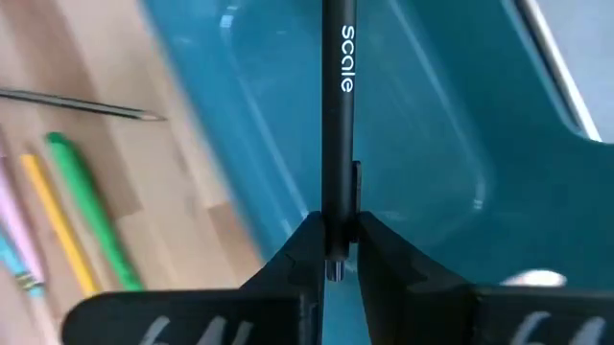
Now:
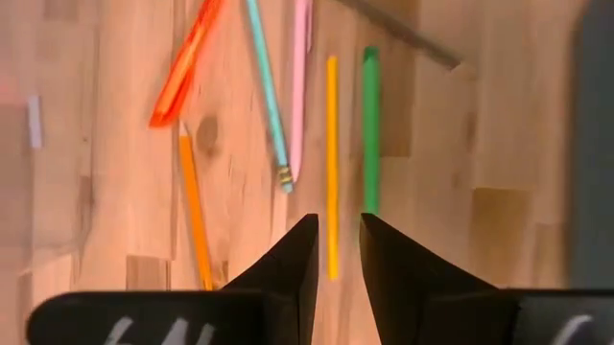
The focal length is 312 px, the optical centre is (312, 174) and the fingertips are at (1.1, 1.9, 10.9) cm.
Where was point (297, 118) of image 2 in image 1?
[16, 224]
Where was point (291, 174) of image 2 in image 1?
[34, 277]
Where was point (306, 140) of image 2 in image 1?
[38, 238]
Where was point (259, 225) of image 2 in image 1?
[21, 332]
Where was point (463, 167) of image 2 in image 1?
[191, 195]
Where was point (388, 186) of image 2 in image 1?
[134, 242]
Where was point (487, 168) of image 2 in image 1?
[210, 187]
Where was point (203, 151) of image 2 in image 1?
out of view
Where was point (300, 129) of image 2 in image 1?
[26, 233]
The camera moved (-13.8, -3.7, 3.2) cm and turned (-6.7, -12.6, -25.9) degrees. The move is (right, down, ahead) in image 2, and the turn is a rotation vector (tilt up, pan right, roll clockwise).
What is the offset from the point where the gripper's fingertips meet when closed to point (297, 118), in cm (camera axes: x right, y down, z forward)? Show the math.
In image 1: (16, 224)
Lens distortion: small
Without the rotation = (16, 224) rotated by (6.7, 12.6, 25.9) degrees = (135, 83)
Shift in x = 135 - 297 = -162 px
Pixels from centre = 135 - 312 = -177 px
Depth = (focal length · move right - pixels from centre · move ahead) / shift = (312 · (-13.8) - (-177) · 3.2) / (-162) = (-4305.6 - (-566.4)) / (-162) = -3739.2 / (-162) = 23.1 cm
Right of the camera = (x - centre x) · depth / focal length = (297 - 312) · 23.1 / 312 = -1.1 cm
Down from the camera = (y - centre y) · depth / focal length = (118 - 174) · 23.1 / 312 = -4.1 cm
Offset = (right, down, depth) - fingertips = (-1.1, -4.1, 23.1) - (1.1, 1.9, 10.9) = (-2.2, -6.0, 12.2) cm
Between the fingers? no
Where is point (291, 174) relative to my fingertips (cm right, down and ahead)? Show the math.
In image 1: (34, 277)
Lens distortion: small
Without the rotation = (34, 277) rotated by (6.7, 12.6, 25.9) degrees = (132, 131)
Shift in x = 132 - 291 = -159 px
Pixels from centre = 132 - 312 = -180 px
Depth = (focal length · move right - pixels from centre · move ahead) / shift = (312 · (-13.8) - (-180) · 3.2) / (-159) = (-4305.6 - (-576)) / (-159) = -3729.6 / (-159) = 23.5 cm
Right of the camera = (x - centre x) · depth / focal length = (291 - 312) · 23.5 / 312 = -1.6 cm
Down from the camera = (y - centre y) · depth / focal length = (174 - 174) · 23.5 / 312 = 0.0 cm
Offset = (right, down, depth) - fingertips = (-1.6, 0.0, 23.5) - (1.1, 1.9, 10.9) = (-2.7, -1.9, 12.6) cm
Between the fingers? no
